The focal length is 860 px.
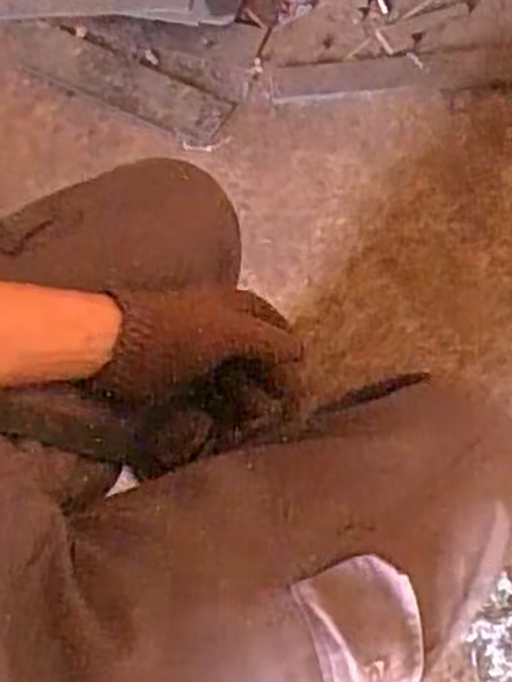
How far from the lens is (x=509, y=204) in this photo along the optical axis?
1.33 m

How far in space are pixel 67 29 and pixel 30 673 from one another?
136.5cm

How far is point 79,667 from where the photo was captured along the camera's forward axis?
0.44 meters

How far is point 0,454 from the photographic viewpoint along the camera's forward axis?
1.719 ft

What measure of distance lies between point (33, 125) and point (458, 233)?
0.76m

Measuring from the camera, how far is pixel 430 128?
1.41 m

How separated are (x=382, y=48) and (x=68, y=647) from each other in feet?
4.22

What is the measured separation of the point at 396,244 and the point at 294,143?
0.27 m

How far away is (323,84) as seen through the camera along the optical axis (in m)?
1.47

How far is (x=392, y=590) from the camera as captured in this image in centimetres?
47.2

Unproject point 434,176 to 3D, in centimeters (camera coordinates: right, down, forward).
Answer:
(29.0, -26.8, 136.0)

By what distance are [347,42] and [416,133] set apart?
23.8cm

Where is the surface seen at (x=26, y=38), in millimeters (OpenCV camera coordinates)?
(-430, -571, 1600)

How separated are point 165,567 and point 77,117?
1.16 meters

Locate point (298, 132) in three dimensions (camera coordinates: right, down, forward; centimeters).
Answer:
(7.3, -35.5, 142.6)

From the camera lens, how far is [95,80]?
1.50 m

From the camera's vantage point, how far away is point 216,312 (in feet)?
2.01

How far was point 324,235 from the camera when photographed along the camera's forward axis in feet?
4.36
